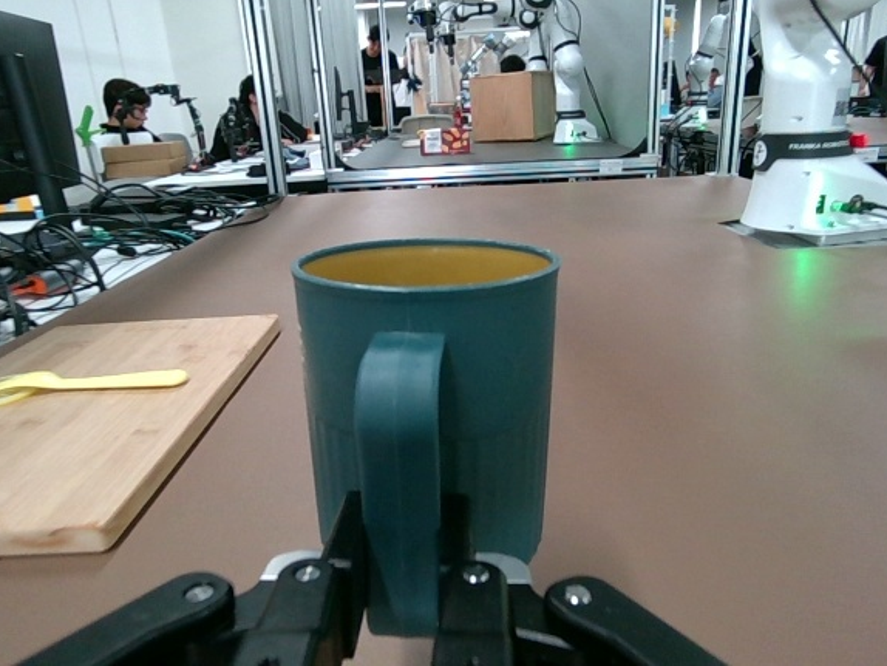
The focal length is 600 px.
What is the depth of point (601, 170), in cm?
207.7
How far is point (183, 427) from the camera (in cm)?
40.6
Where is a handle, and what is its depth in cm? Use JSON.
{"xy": [404, 465], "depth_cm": 12.6}
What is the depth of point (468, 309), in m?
0.14
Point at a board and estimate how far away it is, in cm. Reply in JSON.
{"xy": [84, 444], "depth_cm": 39.1}
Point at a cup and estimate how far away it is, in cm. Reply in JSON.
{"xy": [425, 390], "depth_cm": 12.4}
